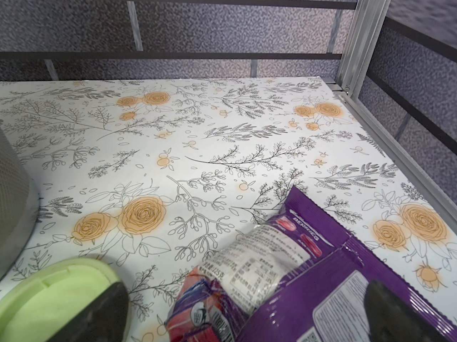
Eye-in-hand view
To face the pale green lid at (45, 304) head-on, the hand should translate 12.7 cm to the left and 5.9 cm down.
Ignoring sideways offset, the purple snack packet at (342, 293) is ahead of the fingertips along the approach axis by 3.1 cm.
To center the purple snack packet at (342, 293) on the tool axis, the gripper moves 5.7 cm to the right and 4.2 cm down.
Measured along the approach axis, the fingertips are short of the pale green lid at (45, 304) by 3.4 cm.
